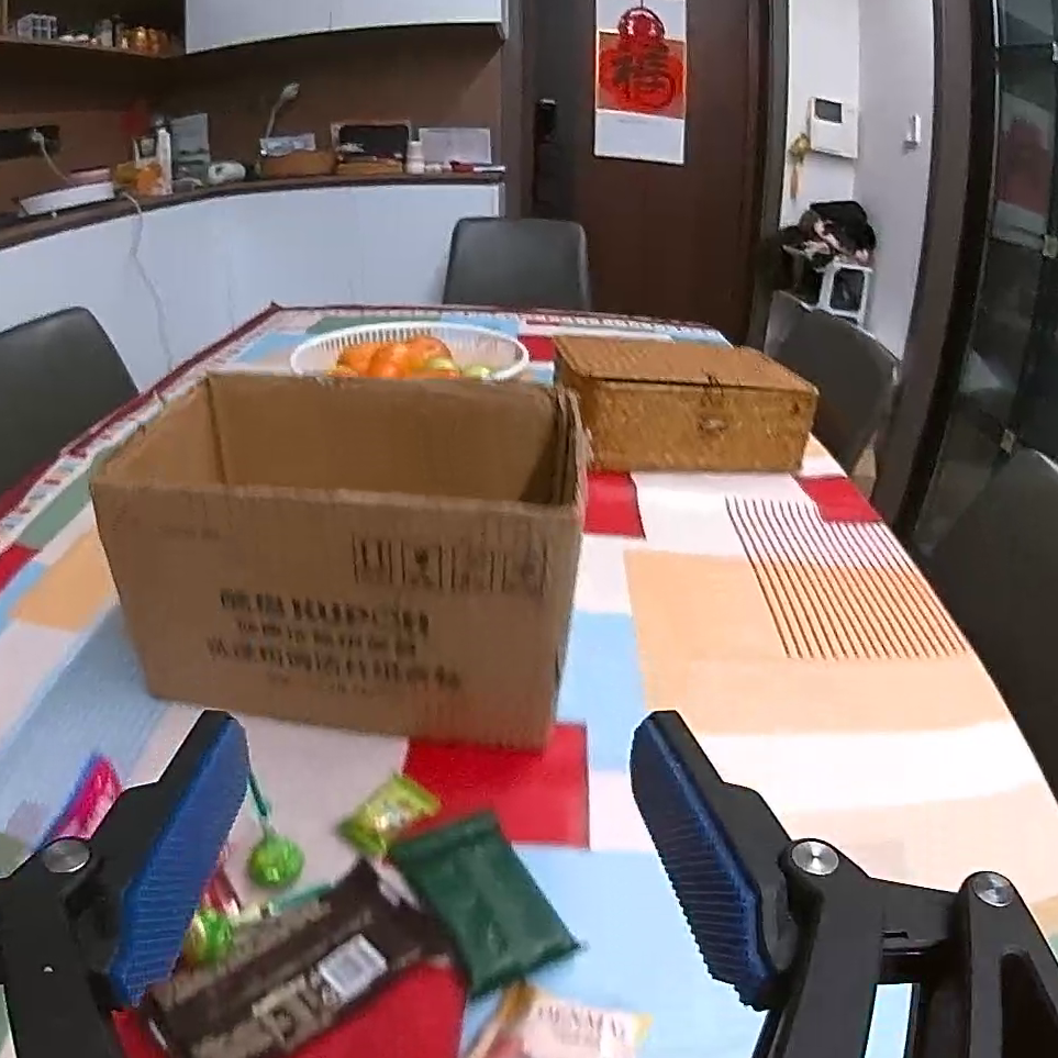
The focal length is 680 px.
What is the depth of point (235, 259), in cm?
204.1
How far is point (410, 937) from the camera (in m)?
0.243
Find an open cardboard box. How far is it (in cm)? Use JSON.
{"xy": [343, 549], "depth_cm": 28.6}
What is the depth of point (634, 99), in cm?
199.9
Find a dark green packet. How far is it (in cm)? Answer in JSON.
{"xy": [486, 890], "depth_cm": 26.5}
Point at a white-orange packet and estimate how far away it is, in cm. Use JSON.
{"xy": [563, 1033], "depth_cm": 19.2}
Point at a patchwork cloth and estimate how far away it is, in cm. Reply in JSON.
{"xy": [782, 659], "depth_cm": 39.9}
